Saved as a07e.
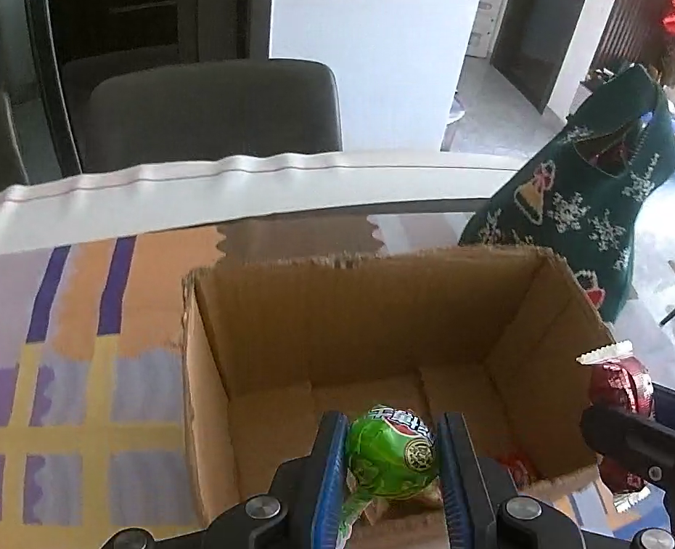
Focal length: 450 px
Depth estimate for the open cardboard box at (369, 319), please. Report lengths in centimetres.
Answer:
29.6 centimetres
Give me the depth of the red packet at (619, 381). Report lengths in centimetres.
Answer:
12.9 centimetres
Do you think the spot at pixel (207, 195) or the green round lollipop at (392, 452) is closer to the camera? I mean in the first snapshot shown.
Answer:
the green round lollipop at (392, 452)
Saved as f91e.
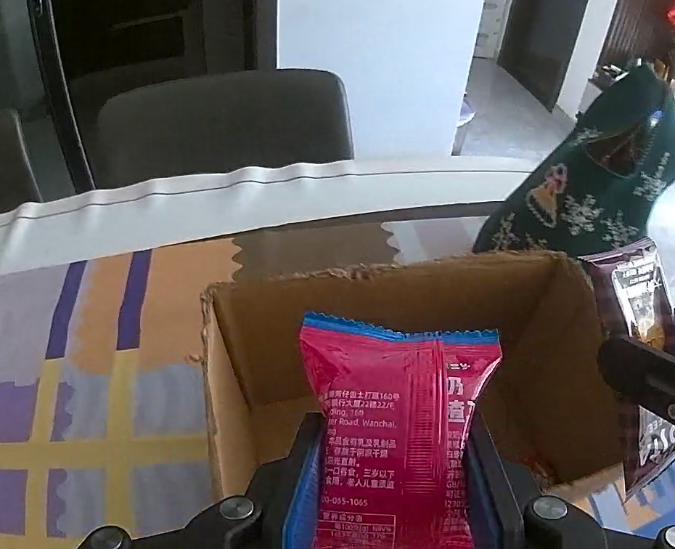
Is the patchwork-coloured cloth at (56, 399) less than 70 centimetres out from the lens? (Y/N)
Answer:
Y
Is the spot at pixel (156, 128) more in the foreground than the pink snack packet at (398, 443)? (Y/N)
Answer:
N
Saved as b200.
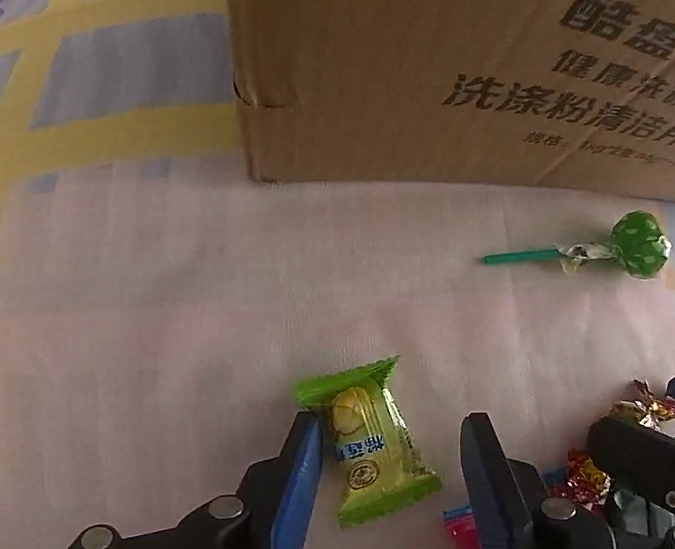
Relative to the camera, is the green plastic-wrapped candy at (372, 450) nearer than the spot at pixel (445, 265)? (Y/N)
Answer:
Y
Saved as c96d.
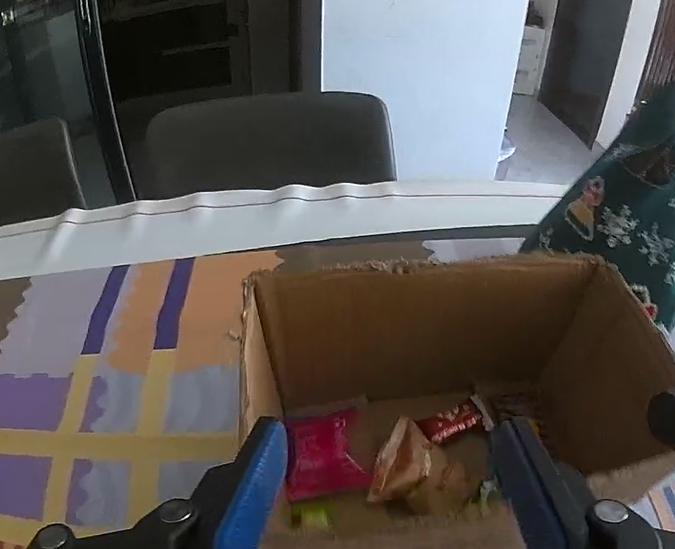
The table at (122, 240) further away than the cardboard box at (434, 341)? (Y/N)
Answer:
Y
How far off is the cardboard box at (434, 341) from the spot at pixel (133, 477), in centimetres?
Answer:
26.2 centimetres
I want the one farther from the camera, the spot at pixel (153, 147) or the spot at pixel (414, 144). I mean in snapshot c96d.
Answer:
the spot at pixel (414, 144)
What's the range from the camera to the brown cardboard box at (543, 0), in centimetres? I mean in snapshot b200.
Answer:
7.0 centimetres
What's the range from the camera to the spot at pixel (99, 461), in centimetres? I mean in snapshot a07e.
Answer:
30.0 centimetres
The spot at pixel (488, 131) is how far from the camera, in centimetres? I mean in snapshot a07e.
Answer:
228.8 centimetres
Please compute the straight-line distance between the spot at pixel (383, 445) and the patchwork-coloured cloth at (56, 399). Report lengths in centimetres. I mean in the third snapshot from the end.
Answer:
38.3 centimetres
